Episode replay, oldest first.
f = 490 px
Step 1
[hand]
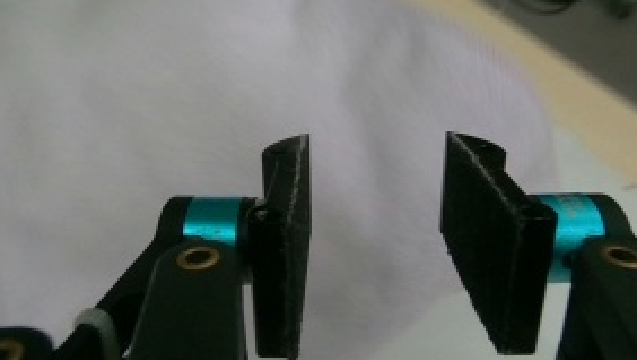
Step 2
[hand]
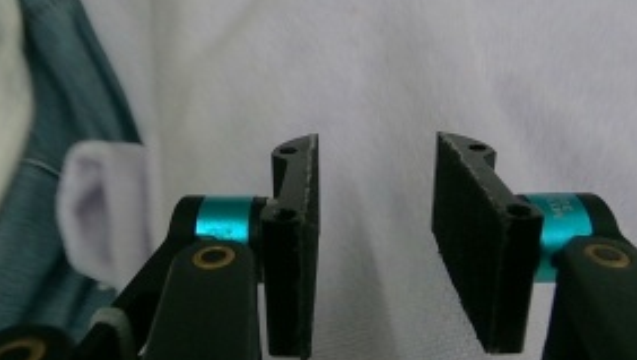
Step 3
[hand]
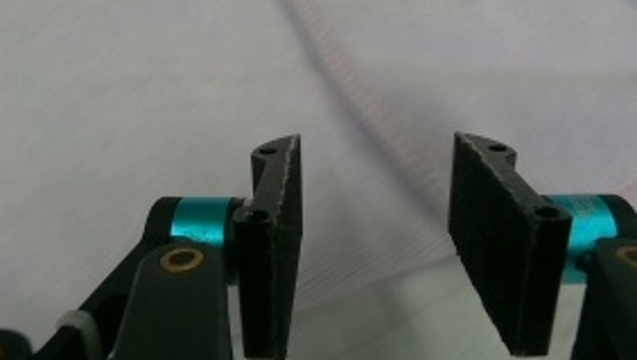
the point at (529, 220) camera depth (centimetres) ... 7.0
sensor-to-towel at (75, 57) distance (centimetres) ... 15.6
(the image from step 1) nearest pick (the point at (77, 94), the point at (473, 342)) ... point at (473, 342)
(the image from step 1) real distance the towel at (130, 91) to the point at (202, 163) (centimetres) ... 7.2
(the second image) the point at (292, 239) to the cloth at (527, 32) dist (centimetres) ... 13.0
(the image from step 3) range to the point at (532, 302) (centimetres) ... 7.3
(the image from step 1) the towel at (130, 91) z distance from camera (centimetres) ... 30.1
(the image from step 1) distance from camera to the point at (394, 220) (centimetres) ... 26.7
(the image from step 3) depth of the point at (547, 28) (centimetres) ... 14.6
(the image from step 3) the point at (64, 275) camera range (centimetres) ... 12.8
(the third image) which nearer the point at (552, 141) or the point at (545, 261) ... point at (545, 261)
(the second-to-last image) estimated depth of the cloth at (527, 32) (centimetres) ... 16.3
